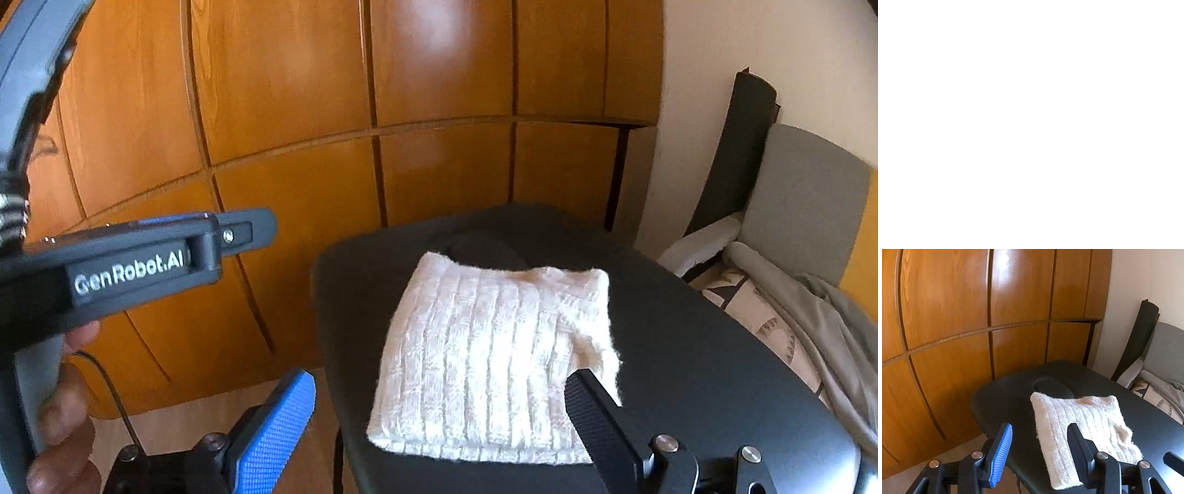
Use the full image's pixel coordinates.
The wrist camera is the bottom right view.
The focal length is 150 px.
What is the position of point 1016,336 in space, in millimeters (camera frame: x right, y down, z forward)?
(-80, -167, 702)

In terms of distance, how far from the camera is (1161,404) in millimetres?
600

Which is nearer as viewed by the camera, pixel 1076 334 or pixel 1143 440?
pixel 1143 440

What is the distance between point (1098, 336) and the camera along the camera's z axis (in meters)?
1.263

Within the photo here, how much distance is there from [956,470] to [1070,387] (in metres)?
0.555

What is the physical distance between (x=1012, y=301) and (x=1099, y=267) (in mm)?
847

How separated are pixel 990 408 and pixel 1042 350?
0.513m

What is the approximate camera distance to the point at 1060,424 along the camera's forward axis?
291mm

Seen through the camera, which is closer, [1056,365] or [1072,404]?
[1072,404]

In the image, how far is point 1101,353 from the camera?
4.597 ft

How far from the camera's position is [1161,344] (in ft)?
2.550

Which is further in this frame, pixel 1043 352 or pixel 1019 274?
pixel 1043 352

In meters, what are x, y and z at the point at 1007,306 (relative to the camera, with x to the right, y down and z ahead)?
(-0.109, -0.283, 0.597)

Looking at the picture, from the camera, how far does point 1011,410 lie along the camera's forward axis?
0.452m

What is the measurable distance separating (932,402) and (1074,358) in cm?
98.2

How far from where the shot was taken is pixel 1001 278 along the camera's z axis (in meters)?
0.515

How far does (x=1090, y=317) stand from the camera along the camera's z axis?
41.58 inches
